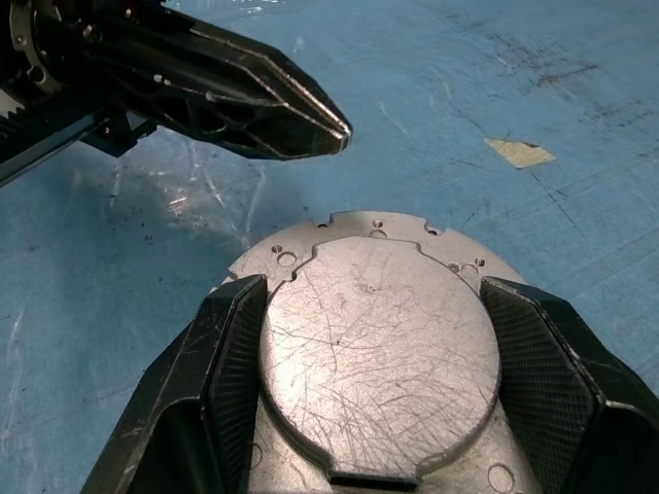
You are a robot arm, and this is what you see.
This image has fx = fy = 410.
range to the lid at (379,350) = 8.8 cm
camera-to-point at (123,18) distance = 10.8 cm
range offset the point at (610,243) behind the point at (288,90) = 6.9 cm
closest between the point at (325,63) and the point at (153,266) = the point at (153,266)
depth to the point at (180,53) = 10.6 cm
the point at (153,266) → the lid at (379,350) length = 11.2 cm
